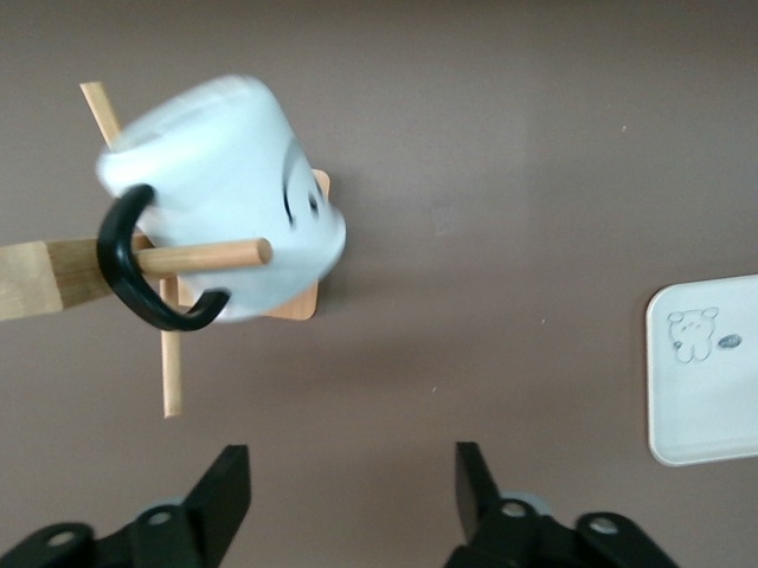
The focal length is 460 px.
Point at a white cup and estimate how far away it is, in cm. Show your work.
Pixel: (217, 150)
Edges: (155, 244), (303, 155)
Size in pixels = sqrt((303 - 155)^2 + (244 - 155)^2) = 173 px
True size: about 7.9 cm
Distance from the camera = focal length * true size / size in pixels = 460 * 7.9 / 173 = 21.0 cm
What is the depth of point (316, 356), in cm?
51.1
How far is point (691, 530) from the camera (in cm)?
56.3
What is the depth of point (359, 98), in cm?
47.2
